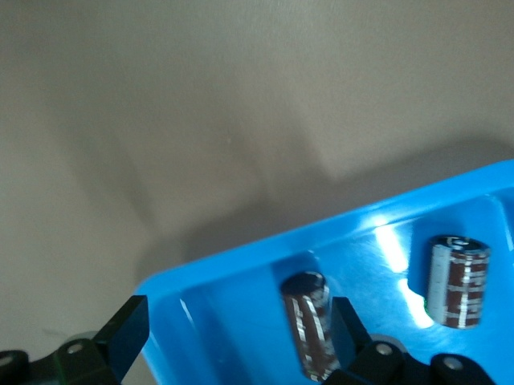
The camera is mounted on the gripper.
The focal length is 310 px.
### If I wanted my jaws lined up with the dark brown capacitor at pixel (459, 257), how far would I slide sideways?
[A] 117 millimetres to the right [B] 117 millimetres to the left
[A]

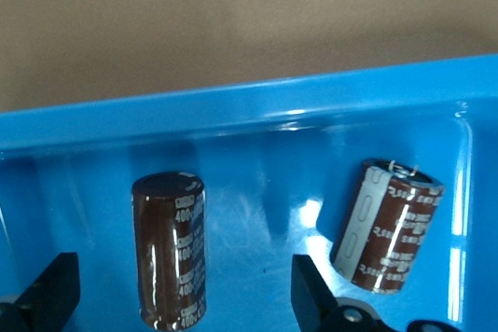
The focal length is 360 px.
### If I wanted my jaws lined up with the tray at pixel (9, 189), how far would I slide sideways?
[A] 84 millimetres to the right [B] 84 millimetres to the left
[B]

